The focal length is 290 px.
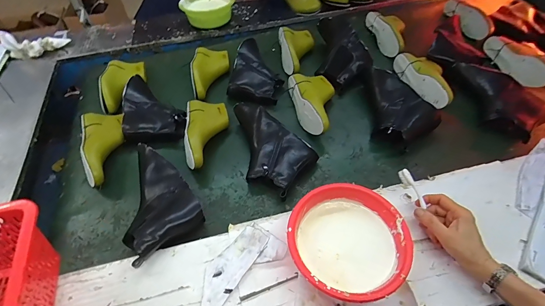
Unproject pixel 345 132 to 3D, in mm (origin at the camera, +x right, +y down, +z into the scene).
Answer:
(185, -53, 756)

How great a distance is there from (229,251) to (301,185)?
226 mm

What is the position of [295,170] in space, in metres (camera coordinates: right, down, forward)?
(0.048, 0.037, 0.632)

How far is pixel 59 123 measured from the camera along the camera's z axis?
105.8 centimetres

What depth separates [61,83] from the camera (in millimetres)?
994

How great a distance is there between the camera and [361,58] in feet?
2.821

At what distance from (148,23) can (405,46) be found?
0.908 metres

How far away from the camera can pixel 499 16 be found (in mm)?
999

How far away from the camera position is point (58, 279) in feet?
1.647

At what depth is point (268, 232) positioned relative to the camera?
540 mm

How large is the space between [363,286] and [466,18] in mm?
977

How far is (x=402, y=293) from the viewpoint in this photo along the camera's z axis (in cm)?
48.3

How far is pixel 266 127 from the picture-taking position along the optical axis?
68.5 centimetres

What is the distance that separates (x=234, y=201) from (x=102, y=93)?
0.498 m

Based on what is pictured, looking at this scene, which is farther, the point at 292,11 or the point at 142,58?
the point at 292,11

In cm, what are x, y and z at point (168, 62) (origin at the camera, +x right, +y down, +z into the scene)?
(-37.5, -32.6, 105.1)

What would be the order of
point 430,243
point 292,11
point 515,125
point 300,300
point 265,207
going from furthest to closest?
1. point 292,11
2. point 515,125
3. point 265,207
4. point 430,243
5. point 300,300

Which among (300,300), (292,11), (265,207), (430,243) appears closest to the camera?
(300,300)

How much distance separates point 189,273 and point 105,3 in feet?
7.704

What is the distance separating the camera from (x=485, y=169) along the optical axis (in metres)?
0.629

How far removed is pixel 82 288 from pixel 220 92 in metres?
0.619

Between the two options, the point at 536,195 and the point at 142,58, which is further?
the point at 142,58

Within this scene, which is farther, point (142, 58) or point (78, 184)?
point (142, 58)
